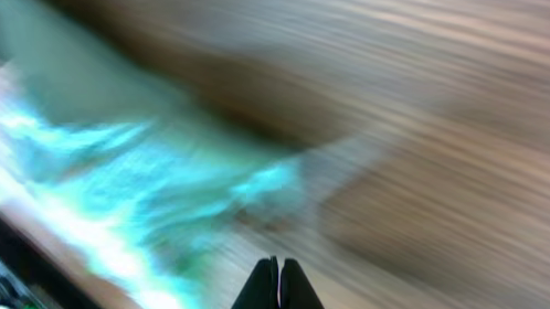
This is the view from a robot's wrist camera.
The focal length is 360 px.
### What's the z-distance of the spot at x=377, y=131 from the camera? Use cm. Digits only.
7.6

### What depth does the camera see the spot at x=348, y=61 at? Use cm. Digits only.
7.2

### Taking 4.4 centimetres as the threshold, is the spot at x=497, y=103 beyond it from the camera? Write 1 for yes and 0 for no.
1

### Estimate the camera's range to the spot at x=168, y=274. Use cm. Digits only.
14.3

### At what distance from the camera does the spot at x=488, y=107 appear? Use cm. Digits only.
6.1

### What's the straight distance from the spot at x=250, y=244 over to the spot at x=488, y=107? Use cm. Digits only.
8.7

